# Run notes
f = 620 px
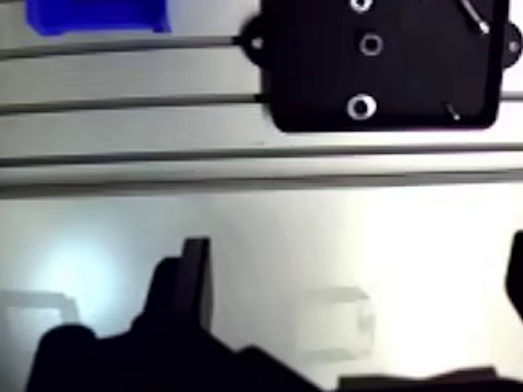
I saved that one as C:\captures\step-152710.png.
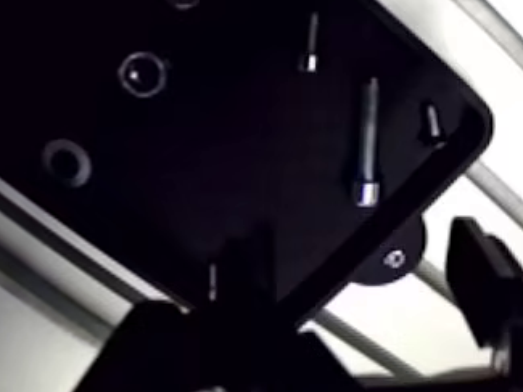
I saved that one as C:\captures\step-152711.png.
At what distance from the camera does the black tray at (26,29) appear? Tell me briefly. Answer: Looks like 22.5 centimetres.
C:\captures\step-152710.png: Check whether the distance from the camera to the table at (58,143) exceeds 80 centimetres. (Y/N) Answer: N
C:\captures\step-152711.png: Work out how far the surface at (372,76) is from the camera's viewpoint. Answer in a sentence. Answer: The depth is 23.2 centimetres.
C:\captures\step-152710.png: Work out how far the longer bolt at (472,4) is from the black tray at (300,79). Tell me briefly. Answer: Just about 16.0 centimetres.
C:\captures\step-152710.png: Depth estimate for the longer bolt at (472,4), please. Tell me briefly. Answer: About 47.7 centimetres from the camera.
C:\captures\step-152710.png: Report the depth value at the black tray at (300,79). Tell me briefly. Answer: Roughly 49.8 centimetres.
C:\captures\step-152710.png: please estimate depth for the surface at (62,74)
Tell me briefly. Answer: 49.3 centimetres.
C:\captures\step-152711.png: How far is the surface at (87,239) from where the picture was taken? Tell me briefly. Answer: Somewhere near 26.0 centimetres.
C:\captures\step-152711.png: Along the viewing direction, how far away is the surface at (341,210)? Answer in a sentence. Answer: The depth is 25.8 centimetres.
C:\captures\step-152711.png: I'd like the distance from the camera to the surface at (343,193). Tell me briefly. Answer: Around 25.4 centimetres.
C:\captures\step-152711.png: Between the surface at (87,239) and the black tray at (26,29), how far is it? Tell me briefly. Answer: approx 9.3 centimetres
